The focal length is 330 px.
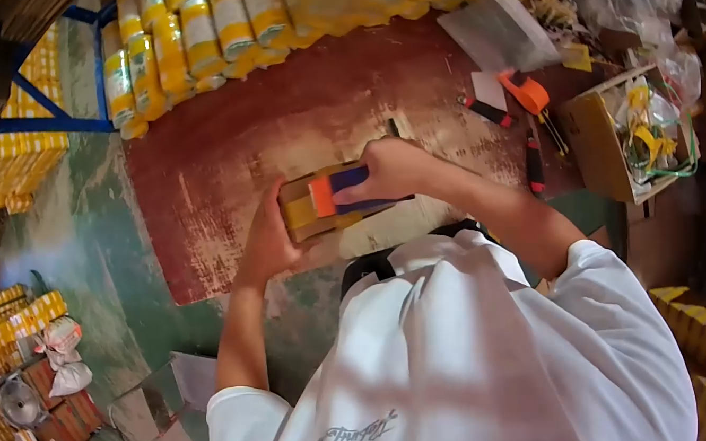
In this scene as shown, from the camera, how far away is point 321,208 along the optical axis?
1.572ft

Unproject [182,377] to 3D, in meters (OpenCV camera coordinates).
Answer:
(-1.160, 1.068, 1.818)

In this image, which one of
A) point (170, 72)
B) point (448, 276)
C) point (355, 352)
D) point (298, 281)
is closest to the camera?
point (355, 352)

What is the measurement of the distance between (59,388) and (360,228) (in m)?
3.459

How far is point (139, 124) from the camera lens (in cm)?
80.4

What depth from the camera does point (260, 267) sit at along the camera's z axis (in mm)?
486

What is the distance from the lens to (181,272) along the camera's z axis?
0.949 m

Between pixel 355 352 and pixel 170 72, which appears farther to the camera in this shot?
pixel 170 72

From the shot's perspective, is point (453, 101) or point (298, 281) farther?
point (298, 281)

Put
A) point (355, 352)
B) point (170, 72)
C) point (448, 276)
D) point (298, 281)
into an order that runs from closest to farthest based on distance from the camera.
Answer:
point (355, 352) < point (448, 276) < point (170, 72) < point (298, 281)

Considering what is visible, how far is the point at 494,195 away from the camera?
36.4cm

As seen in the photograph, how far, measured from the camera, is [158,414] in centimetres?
145.2

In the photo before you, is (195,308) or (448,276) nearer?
(448,276)

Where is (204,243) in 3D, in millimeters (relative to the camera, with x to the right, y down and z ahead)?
(-450, 66, 914)

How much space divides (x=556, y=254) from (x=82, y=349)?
3.656 m

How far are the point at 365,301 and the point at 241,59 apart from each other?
675 mm

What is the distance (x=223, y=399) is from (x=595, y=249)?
53.0 centimetres

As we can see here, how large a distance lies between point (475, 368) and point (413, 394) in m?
0.057

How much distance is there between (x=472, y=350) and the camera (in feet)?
0.849

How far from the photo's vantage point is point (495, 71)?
710 mm

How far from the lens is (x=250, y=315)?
1.528 feet

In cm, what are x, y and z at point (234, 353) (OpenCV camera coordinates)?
(-17.8, 20.0, 44.0)

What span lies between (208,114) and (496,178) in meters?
0.807
